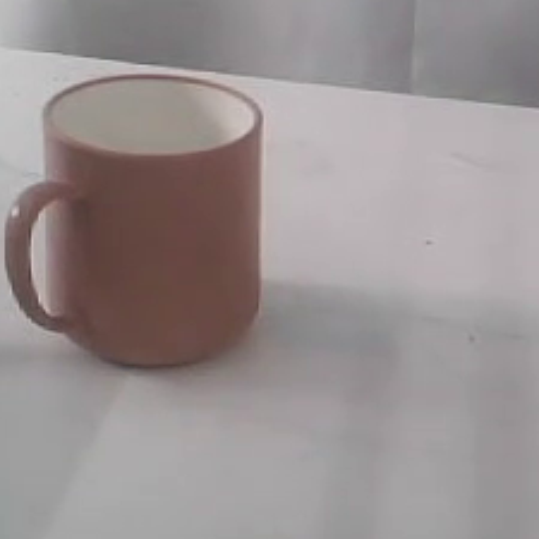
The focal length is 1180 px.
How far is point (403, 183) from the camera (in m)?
0.619
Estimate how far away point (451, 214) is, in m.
0.589
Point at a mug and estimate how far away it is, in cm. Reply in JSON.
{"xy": [152, 188], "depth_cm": 41.0}
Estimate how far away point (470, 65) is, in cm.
80.1
